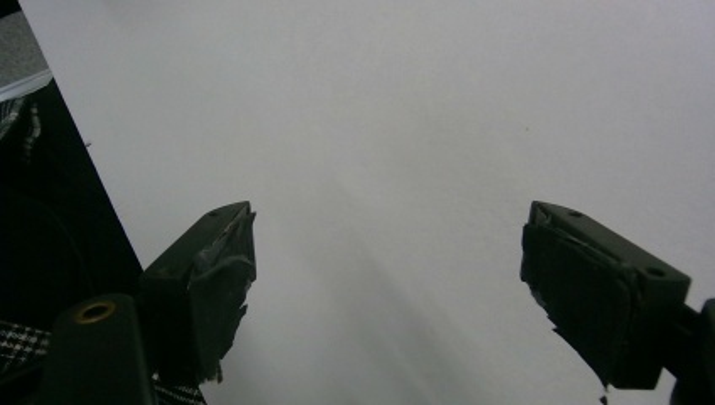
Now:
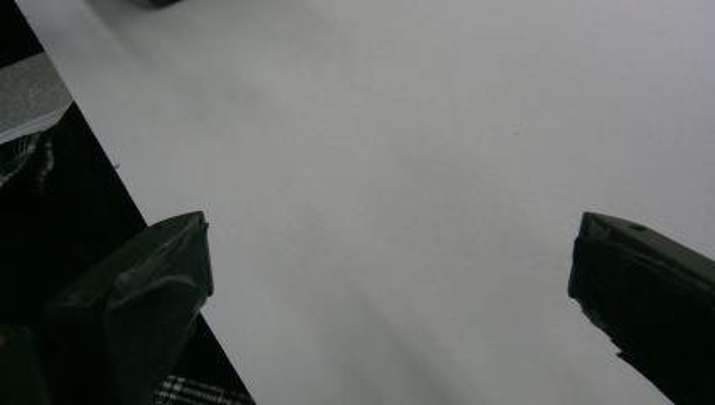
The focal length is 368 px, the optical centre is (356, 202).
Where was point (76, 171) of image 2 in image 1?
[63, 140]
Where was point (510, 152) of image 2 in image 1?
[516, 151]
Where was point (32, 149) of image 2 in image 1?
[15, 116]
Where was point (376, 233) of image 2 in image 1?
[356, 237]
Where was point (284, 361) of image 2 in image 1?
[244, 372]
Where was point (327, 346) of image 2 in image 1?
[291, 359]
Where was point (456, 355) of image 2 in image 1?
[427, 379]
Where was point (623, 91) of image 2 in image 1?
[659, 83]
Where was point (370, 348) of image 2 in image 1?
[335, 365]
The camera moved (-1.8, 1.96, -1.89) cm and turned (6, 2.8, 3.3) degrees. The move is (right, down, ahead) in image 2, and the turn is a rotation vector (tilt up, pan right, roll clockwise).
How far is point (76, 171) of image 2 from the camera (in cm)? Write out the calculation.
Same point in image 1: (63, 140)
Lens distortion: small
Corrected for the turn = (63, 140) rotated by (-6, -2.8, -3.3) degrees = (33, 195)
Shift in x = 33 - 76 = -43 px
Pixels from centre = 33 - 356 = -323 px
Depth = (focal length · move right - pixels from centre · move ahead) / shift = (368 · (-1.8) - (-323) · (-1.89)) / (-43) = (-662.4 - 610.47) / (-43) = -1272.87 / (-43) = 29.6 cm
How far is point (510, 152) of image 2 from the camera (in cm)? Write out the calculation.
Same point in image 1: (516, 151)
Lens distortion: small
Corrected for the turn = (516, 151) rotated by (-6, -2.8, -3.3) degrees = (492, 182)
Shift in y = 182 - 152 = 30 px
Pixels from centre = 182 - 202 = -20 px
Depth = (focal length · move down - pixels from centre · move ahead) / shift = (368 · 1.96 - (-20) · (-1.89)) / 30 = (721.28 - 37.8) / 30 = 683.48 / 30 = 22.8 cm
